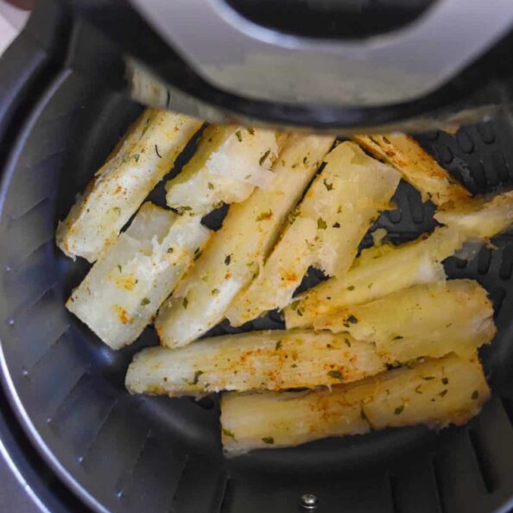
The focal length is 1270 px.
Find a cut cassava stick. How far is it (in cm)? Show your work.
Location: (357, 407)
Edges: (221, 427), (486, 383)
Apparent span = √((486 - 221)² + (427 - 383)²) = 269 px
Real span ≈ 9.6 cm
Depth = focal length × real span / apparent span = 1270 × 9.6 / 269 = 45.3 cm
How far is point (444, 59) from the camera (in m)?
0.31
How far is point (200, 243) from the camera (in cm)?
45.1
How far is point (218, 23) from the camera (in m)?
0.31
